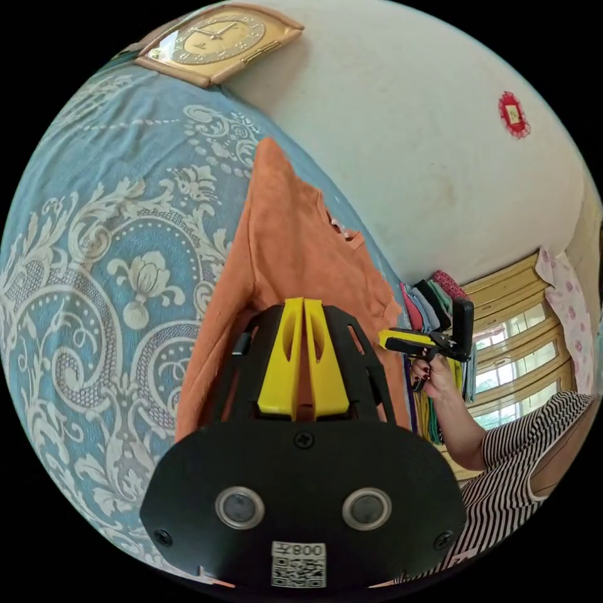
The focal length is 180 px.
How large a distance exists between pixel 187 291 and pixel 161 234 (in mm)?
75

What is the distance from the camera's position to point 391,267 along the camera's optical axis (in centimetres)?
147.3

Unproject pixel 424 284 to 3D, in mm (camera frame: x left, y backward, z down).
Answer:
(-1138, -1423, -202)

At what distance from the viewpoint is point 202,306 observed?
174mm

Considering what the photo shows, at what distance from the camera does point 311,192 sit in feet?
1.50

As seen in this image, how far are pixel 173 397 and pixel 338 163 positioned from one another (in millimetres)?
1052

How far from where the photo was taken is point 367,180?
797 millimetres

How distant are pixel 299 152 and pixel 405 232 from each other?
93.5 centimetres

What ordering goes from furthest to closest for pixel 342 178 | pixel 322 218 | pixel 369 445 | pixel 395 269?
pixel 395 269, pixel 342 178, pixel 322 218, pixel 369 445

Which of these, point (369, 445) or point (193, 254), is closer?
point (369, 445)

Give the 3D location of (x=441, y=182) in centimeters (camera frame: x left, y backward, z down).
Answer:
(-84.3, -71.6, -75.4)

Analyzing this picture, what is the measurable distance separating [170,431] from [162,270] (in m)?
0.16

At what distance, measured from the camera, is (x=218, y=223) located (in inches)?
8.61

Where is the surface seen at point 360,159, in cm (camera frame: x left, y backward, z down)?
(-28.9, -69.0, -74.8)

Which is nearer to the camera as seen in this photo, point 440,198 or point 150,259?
point 150,259

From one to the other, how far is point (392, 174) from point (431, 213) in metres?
0.44

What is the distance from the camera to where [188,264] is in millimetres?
172

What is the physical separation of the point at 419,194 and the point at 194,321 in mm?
1281

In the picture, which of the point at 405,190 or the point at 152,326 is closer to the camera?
the point at 152,326

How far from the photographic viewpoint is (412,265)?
144.2 cm

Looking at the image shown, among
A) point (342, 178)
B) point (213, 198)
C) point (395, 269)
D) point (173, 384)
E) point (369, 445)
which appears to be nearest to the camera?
point (369, 445)

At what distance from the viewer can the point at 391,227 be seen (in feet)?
3.56

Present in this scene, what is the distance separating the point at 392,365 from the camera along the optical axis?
1.762 ft
